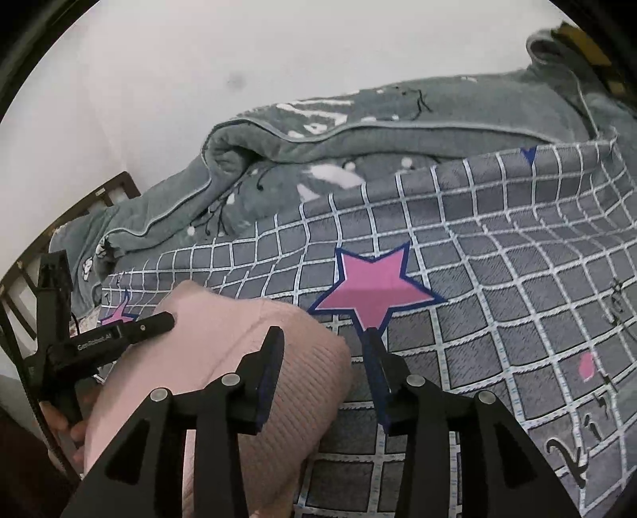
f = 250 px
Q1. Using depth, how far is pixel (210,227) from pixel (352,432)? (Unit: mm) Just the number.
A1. 382

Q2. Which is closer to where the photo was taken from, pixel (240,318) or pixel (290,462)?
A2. pixel (290,462)

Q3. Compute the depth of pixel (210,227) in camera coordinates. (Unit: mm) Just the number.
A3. 392

